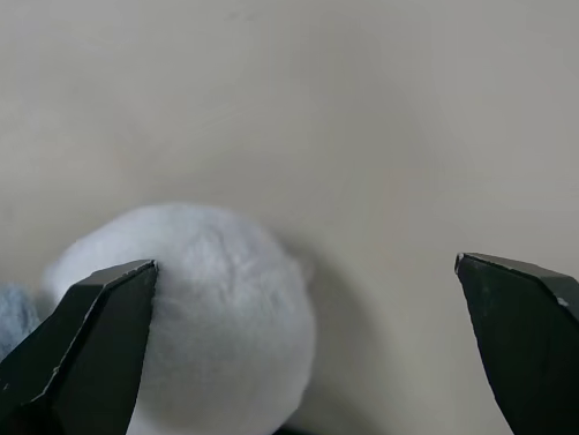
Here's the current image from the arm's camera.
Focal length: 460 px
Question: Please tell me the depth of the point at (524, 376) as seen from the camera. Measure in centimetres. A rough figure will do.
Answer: 8

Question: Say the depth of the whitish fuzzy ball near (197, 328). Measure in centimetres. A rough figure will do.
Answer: 10

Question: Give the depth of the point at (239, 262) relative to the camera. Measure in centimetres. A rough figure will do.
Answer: 11

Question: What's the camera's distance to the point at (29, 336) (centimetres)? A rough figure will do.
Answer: 7

